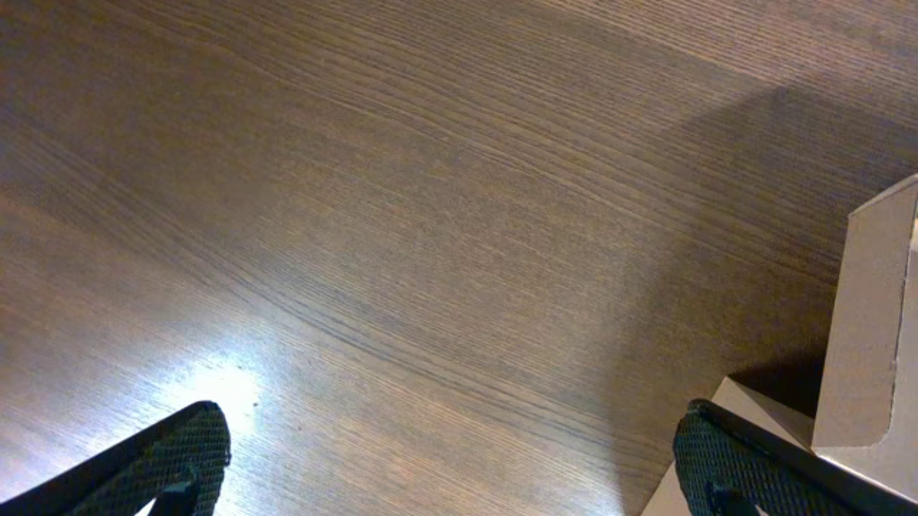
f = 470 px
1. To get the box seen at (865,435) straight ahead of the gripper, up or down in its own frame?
For pointing at the box seen at (865,435), the required vertical shift in the gripper's own frame is down.
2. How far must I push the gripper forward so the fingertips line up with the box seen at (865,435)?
Roughly 6.5 cm ahead of the tips.
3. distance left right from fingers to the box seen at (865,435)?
For the box seen at (865,435): 16.4 cm to the right.
